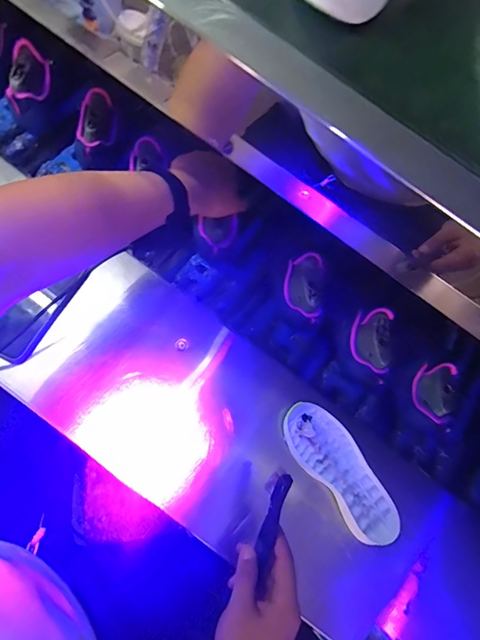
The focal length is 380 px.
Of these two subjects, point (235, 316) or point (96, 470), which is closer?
point (235, 316)

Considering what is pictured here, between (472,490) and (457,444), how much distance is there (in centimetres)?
7.1

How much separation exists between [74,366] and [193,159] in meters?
0.438

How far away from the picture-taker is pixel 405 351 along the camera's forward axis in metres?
0.614

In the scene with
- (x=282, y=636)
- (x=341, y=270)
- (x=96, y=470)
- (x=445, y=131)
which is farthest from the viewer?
(x=96, y=470)

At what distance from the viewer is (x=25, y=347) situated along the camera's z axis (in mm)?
489

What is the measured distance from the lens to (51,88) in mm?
612

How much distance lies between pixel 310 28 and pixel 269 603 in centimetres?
51.6

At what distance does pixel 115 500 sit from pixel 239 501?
0.710 meters

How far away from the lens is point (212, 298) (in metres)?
0.612

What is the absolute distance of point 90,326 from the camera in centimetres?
70.3

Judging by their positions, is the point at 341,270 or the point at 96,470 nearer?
the point at 341,270

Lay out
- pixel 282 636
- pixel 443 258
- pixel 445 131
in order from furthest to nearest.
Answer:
pixel 443 258
pixel 282 636
pixel 445 131

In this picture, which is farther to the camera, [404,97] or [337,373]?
[337,373]

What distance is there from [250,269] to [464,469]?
1.579 ft

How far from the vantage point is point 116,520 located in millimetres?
1106

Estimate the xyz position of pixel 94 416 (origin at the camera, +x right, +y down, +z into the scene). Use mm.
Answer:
(-277, 184, 724)

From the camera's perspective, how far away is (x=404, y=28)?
1.051ft

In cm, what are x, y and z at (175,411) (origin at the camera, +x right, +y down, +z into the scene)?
(-15.9, 22.6, 93.9)

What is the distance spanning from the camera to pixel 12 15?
2.020ft

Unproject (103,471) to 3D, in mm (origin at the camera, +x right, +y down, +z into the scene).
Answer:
(-410, 455, 1144)

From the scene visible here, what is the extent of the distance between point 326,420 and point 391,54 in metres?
0.416

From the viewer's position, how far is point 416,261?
595mm
